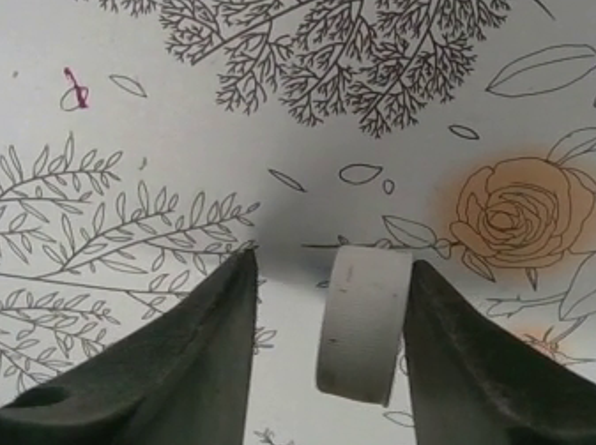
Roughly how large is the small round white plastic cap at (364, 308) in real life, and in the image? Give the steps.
True size ≈ 2.9 cm
Opposite edges: (350, 398), (374, 250)
Size in the image = √((374 - 350)² + (398 - 250)²) = 150 px
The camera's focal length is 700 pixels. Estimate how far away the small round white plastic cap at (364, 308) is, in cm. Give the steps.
Distance from the camera = focal length · true size / size in the image = 700 · 2.9 / 150 = 13.5 cm
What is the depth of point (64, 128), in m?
0.144
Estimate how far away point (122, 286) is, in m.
0.160
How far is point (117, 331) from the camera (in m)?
0.167
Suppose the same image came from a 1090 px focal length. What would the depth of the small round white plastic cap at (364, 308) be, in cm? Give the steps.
Distance from the camera = focal length · true size / size in the image = 1090 · 2.9 / 150 = 21.1 cm
